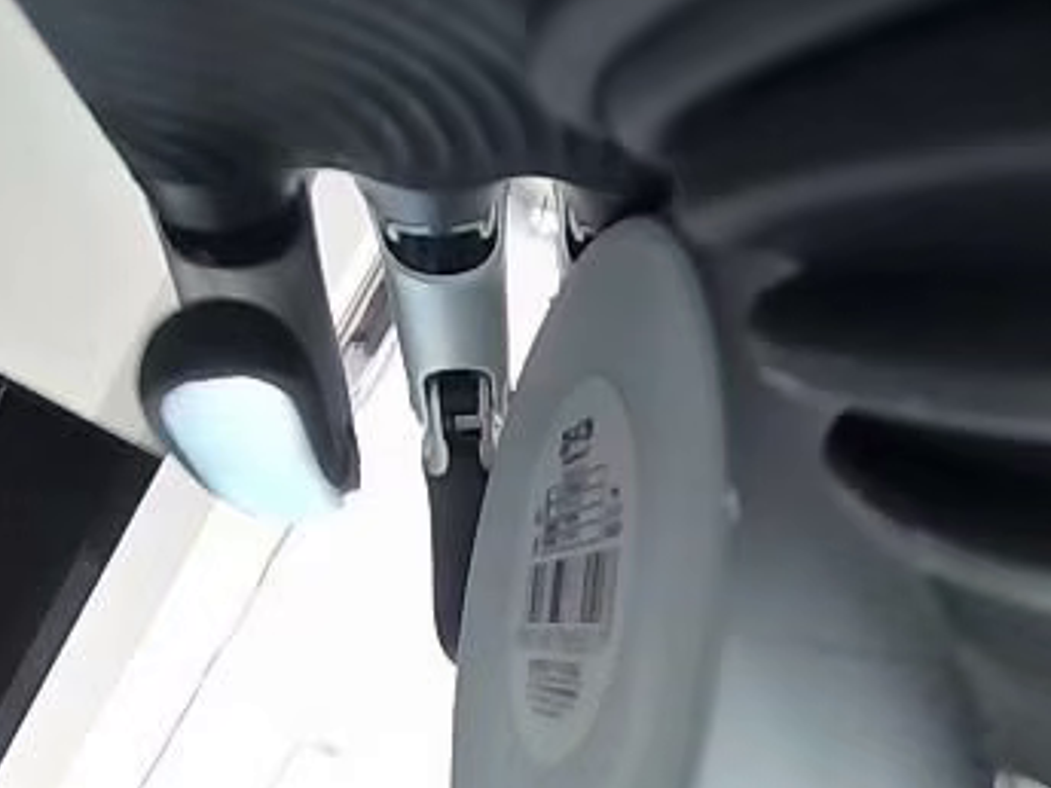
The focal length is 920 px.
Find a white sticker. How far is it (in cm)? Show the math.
Position in the image: (572, 581)
Endpoints: (543, 761), (602, 381)
Apparent size = sqrt((602 - 543)**2 + (761 - 381)**2) = 385 px
Actual size ~ 4.0 cm
Depth = focal length * actual size / apparent size = 920 * 4.0 / 385 = 9.6 cm
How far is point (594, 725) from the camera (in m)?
0.088
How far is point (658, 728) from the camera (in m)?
0.078
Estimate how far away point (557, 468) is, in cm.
10.7
